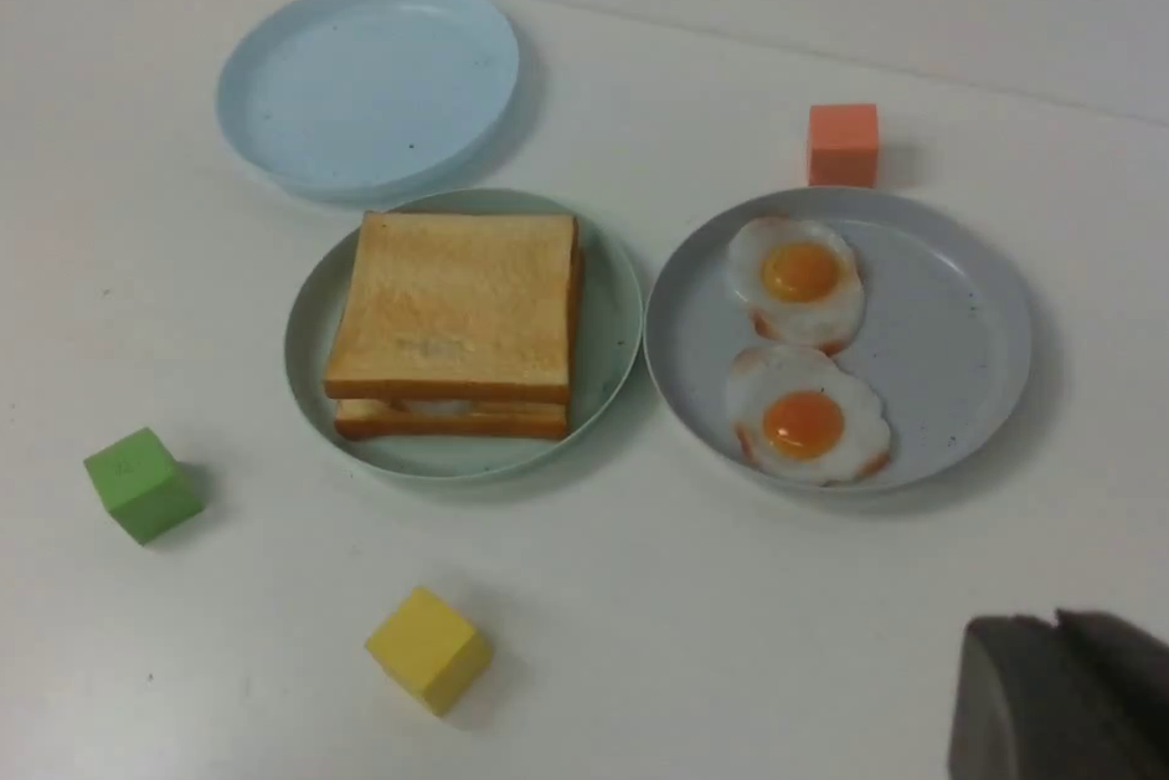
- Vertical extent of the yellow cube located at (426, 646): 3.6 centimetres
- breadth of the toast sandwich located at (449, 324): 11.5 centimetres
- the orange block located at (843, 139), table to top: 3.6 centimetres
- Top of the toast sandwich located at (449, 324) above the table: 5.0 centimetres
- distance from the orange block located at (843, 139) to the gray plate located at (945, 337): 12.2 centimetres
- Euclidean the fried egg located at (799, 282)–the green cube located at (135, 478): 34.1 centimetres
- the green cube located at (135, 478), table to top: 3.6 centimetres
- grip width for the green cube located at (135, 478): 3.7 centimetres
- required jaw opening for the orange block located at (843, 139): 3.7 centimetres
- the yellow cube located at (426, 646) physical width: 4.5 centimetres
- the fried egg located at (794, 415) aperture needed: 7.4 centimetres
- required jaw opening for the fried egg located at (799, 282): 7.1 centimetres
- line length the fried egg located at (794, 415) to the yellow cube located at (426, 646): 20.7 centimetres
